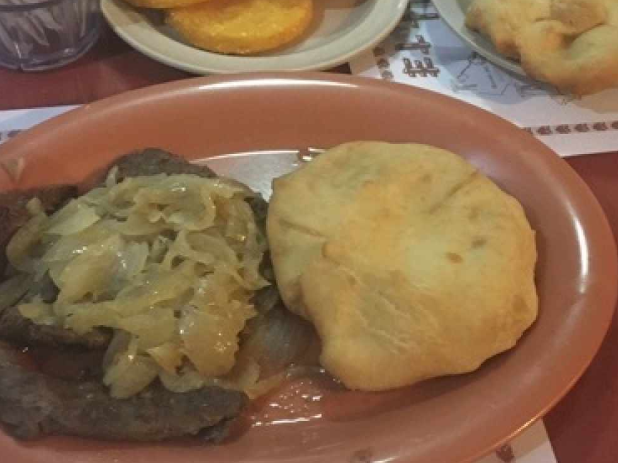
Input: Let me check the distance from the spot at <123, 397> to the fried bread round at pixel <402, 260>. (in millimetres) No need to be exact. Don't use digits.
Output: one hundred fifty-five millimetres
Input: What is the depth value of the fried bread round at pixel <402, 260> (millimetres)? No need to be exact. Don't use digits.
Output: six hundred ninety millimetres
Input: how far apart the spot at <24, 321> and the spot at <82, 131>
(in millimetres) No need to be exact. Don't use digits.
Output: one hundred twenty-four millimetres
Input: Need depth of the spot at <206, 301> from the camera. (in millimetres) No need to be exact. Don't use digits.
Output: six hundred eighty-one millimetres
